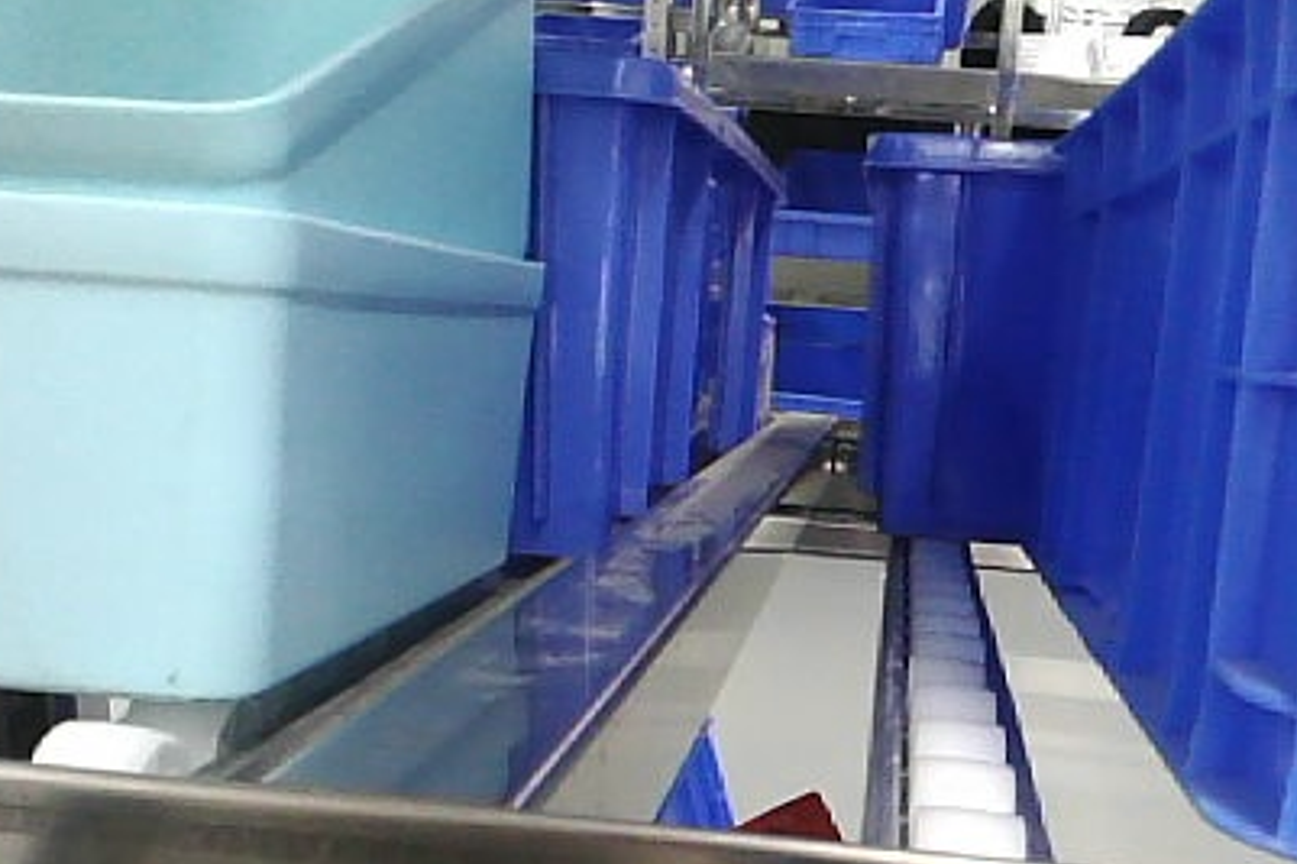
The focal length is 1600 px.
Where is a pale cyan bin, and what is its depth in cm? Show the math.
Location: (79, 438)
Edges: (111, 690), (144, 203)
Apparent size = sqrt((144 - 111)^2 + (690 - 203)^2) = 488 px
Actual size ≈ 10.1 cm
Depth = focal length * actual size / apparent size = 1600 * 10.1 / 488 = 33.1 cm
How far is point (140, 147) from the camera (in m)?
0.31
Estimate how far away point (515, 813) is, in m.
0.23
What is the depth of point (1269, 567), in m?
0.30
